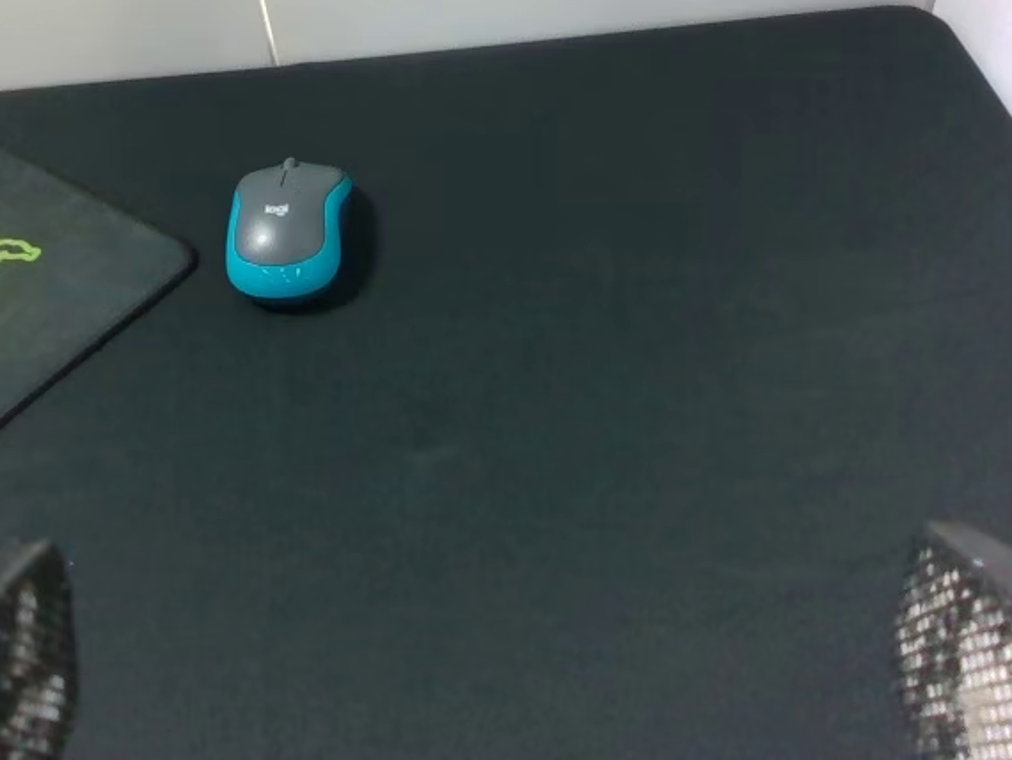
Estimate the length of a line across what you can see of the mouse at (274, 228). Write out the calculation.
Physical size ≈ 5.5 cm
Opposite edges: (229, 222), (341, 239)
Apparent size = √((341 − 229)² + (239 − 222)²) = 113 px
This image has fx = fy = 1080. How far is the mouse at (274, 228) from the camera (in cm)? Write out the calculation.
Distance from the camera = focal length × physical size / apparent size = 1080 × 5.5 / 113 = 52.6 cm
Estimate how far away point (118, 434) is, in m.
0.46
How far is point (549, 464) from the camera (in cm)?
43.4
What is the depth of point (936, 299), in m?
0.48
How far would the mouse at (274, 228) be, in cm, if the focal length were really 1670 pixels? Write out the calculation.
Distance from the camera = focal length × physical size / apparent size = 1670 × 5.5 / 113 = 81.3 cm
